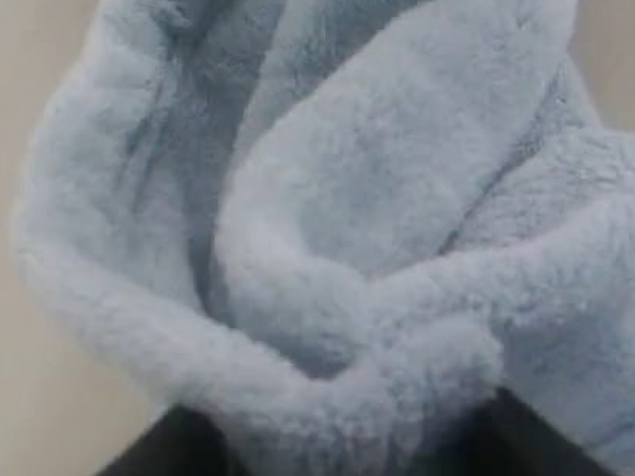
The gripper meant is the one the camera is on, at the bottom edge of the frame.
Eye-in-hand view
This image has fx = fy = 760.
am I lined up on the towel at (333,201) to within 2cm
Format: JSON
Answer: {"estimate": false}
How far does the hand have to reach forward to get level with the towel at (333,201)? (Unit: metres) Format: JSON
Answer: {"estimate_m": 0.03}
